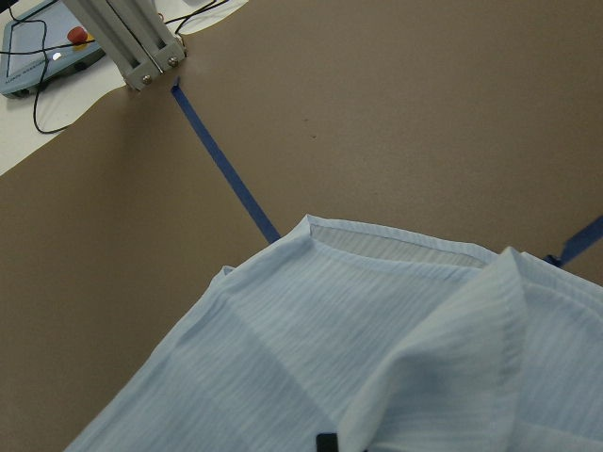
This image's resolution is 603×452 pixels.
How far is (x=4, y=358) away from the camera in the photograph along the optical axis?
349 millimetres

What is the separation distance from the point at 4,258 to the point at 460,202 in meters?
0.40

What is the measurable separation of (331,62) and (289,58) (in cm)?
4.4

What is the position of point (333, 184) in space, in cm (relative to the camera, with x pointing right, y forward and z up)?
(2.3, 32.9, 3.1)

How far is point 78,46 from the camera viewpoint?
27.23 inches

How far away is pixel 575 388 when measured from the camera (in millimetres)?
218

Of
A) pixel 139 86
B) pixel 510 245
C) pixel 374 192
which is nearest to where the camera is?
pixel 510 245

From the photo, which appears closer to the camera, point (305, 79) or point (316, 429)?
point (316, 429)

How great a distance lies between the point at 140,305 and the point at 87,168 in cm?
17.7

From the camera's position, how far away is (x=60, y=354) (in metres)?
0.33

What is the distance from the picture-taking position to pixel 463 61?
1.130ft

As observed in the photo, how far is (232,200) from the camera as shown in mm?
351

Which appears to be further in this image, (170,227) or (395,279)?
(170,227)

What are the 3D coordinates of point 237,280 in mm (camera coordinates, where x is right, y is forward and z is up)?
(-46, 307, -39)

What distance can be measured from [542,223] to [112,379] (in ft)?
1.00

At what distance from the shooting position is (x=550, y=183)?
276 millimetres

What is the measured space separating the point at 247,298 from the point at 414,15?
28.7cm

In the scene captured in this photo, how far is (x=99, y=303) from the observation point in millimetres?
344

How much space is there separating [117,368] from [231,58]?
0.998ft

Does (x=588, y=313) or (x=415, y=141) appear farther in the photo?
(x=415, y=141)

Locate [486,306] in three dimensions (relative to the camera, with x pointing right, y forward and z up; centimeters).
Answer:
(10.2, 24.1, -4.5)

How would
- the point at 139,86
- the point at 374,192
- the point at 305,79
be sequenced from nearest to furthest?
the point at 374,192 → the point at 305,79 → the point at 139,86

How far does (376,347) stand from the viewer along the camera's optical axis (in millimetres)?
257
